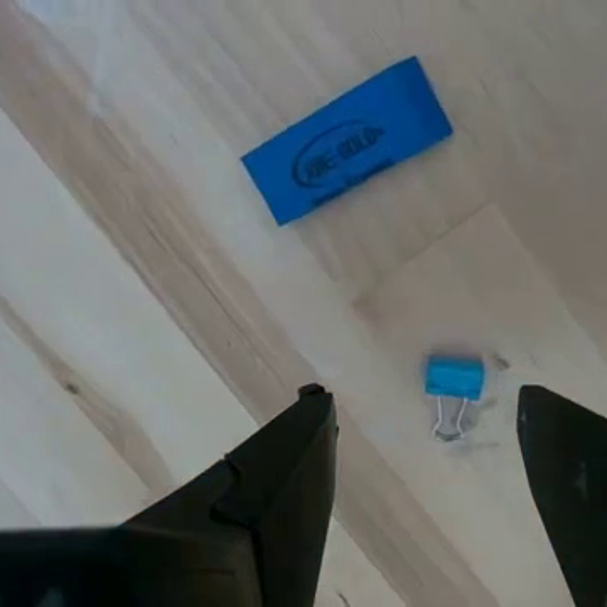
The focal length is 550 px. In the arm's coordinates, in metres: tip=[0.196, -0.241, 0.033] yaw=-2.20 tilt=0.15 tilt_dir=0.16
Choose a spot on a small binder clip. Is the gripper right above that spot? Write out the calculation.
Small binder clip: at (454, 380)
Going straight down, the gripper lands at: (427, 343)
Error right in the image ≈ 0.008 m
Error up in the image ≈ -0.009 m
Image right, in the arm's axes = (cos(yaw), sin(yaw)) = (cos(-2.20), sin(-2.20)) = (-0.589, -0.808)
Image up, in the arm's axes = (-sin(yaw), cos(yaw)) = (0.808, -0.589)
Move = error right × image right + error up × image up = 0.008 × (-0.589, -0.808) + (-0.009) × (0.808, -0.589) = (-0.012, -0.001) m
Goal = tip + move = (0.196, -0.241) + (-0.012, -0.001) = (0.184, -0.242) m
Length of the move = √((-0.012)² + (-0.001)²) = 0.012 m
Lined up (within 0.02 m)? 0.012 < 0.02, so yes
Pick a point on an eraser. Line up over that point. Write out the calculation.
Eraser: at (346, 139)
Going straight down, the gripper lands at: (427, 343)
Error right in the image ≈ -0.020 m
Error up in the image ≈ 0.053 m
Image right, in the arm's axes = (cos(yaw), sin(yaw)) = (cos(-2.20), sin(-2.20)) = (-0.589, -0.808)
Image up, in the arm's axes = (-sin(yaw), cos(yaw)) = (0.808, -0.589)
Move = error right × image right + error up × image up = -0.020 × (-0.589, -0.808) + 0.053 × (0.808, -0.589) = (0.055, -0.015) m
Goal = tip + move = (0.196, -0.241) + (0.055, -0.015) = (0.251, -0.256) m
Length of the move = √(0.055² + (-0.015)²) = 0.057 m
Already lined up (within 0.02 m)? 0.057 ≥ 0.02, so no
